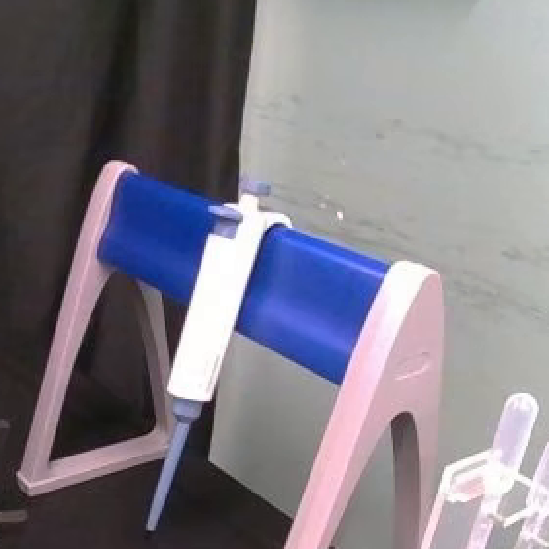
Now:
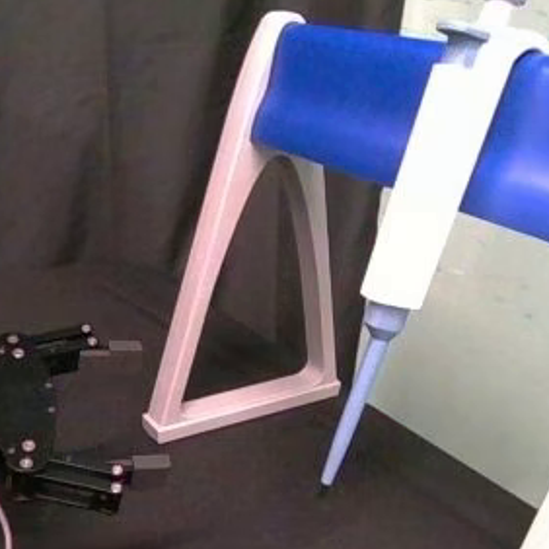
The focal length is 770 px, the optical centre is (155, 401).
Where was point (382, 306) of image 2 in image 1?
[181, 399]
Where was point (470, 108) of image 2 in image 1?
[234, 264]
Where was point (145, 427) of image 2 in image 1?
[18, 483]
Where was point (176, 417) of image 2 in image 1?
[44, 474]
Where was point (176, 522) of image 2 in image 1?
out of view
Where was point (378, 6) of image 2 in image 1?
[221, 119]
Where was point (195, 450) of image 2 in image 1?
[57, 502]
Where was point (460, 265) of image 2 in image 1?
hidden
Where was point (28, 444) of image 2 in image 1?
out of view
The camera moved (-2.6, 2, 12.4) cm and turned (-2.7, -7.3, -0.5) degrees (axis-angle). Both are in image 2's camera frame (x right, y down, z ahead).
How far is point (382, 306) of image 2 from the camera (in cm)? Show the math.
In image 1: (181, 399)
Lens distortion: small
With the camera's turn undone = (181, 399) rotated by (2.7, 7.3, 0.5) degrees = (280, 363)
Parallax in x = 280 − 382 = -102 px
Pixels from centre = 280 − 155 = 125 px
Depth = (focal length × move right − pixels from centre × move ahead) ÷ parallax = (770 × (-2.6) − 125 × 12.4) ÷ (-102) = (-2002 − 1550) ÷ (-102) = -3552 ÷ (-102) = 34.8 cm
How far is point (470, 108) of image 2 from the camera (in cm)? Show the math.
In image 1: (234, 264)
Lens distortion: small
With the camera's turn undone = (234, 264) rotated by (2.7, 7.3, 0.5) degrees = (338, 224)
Parallax in x = 338 − 470 = -132 px
Pixels from centre = 338 − 155 = 183 px
Depth = (focal length × move right − pixels from centre × move ahead) ÷ parallax = (770 × (-2.6) − 183 × 12.4) ÷ (-132) = (-2002 − 2269.2) ÷ (-132) = -4271.2 ÷ (-132) = 32.4 cm
